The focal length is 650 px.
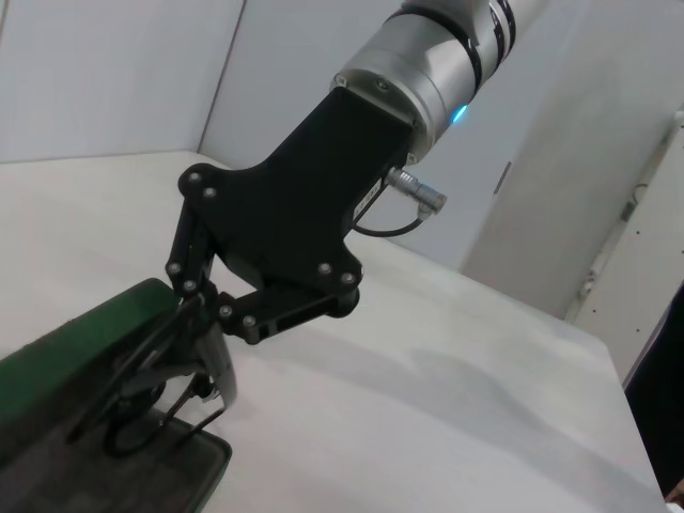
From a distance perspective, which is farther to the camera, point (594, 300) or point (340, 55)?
point (594, 300)

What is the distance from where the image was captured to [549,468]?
44.4 cm

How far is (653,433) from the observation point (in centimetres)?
105.0

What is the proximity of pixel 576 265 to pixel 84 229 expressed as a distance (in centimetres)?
157.9

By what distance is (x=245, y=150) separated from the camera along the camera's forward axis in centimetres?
88.0

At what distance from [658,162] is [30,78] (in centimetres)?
159.8

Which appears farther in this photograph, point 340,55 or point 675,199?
point 675,199

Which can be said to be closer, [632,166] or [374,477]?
[374,477]

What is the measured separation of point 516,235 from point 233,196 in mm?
1622

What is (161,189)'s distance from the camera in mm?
686

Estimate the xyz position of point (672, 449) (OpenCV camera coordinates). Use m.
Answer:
(0.531, 0.300, 1.034)

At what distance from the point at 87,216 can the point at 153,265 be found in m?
0.086

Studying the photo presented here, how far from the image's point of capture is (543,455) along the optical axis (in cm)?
45.7

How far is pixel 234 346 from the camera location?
433mm

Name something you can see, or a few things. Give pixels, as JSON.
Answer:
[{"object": "glasses", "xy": [134, 401]}]

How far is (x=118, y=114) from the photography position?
691mm

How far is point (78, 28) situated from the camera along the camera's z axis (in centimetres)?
57.9

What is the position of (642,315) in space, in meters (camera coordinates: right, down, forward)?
(0.812, 0.150, 1.734)
